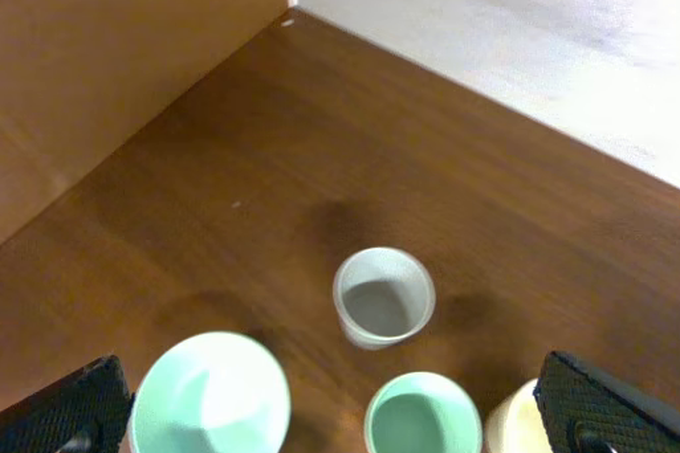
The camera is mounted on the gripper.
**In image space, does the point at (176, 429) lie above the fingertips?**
No.

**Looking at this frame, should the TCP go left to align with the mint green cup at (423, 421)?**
No.

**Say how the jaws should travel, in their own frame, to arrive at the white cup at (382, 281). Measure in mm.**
42 millimetres right, 154 millimetres down, 271 millimetres forward.

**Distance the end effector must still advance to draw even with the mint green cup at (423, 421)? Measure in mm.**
Roughly 186 millimetres.

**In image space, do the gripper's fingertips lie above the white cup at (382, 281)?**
No.

